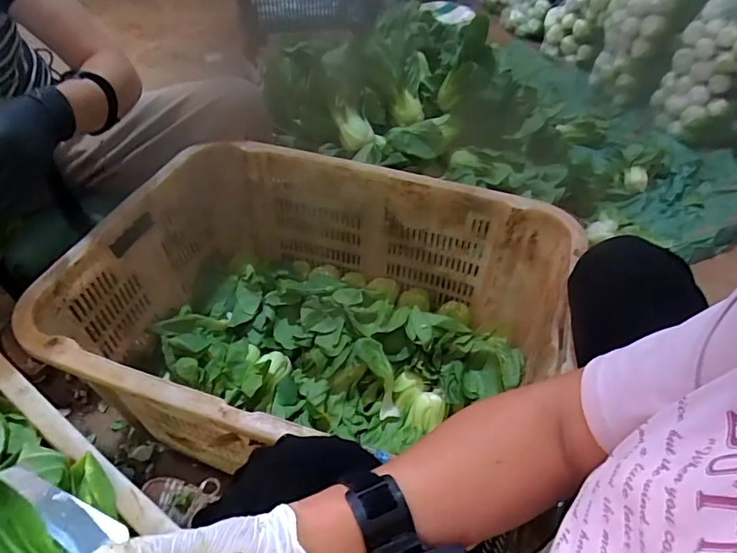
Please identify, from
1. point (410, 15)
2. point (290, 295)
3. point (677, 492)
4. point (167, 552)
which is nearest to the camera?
point (677, 492)

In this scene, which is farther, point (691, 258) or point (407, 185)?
point (691, 258)

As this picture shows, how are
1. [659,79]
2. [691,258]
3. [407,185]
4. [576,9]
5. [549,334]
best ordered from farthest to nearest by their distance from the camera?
[576,9], [659,79], [691,258], [407,185], [549,334]

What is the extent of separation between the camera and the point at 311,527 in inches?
12.28

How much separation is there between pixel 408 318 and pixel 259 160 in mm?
379

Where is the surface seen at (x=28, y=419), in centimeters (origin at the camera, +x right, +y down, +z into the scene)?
(-34.6, 14.5, 48.9)

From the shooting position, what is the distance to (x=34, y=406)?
0.495m

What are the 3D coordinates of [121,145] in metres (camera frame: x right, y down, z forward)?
(-0.431, -0.228, 0.837)

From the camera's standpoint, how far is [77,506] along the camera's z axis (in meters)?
0.322

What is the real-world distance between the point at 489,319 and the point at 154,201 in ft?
2.051

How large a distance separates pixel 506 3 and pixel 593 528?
93.80 inches

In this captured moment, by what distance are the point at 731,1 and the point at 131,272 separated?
1.684 m

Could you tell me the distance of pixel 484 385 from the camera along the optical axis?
80.7cm

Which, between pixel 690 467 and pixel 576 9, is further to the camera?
pixel 576 9

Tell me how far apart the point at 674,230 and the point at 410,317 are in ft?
2.698

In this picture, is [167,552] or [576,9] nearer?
[167,552]

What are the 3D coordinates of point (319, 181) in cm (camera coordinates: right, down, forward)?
(-8.5, -16.6, 83.7)

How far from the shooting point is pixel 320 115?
907 mm

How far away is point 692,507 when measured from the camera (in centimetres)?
21.5

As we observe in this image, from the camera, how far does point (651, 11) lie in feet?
5.081

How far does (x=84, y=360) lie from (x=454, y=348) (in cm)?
55.0

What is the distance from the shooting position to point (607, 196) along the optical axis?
132.2 cm

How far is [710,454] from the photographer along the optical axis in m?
0.231
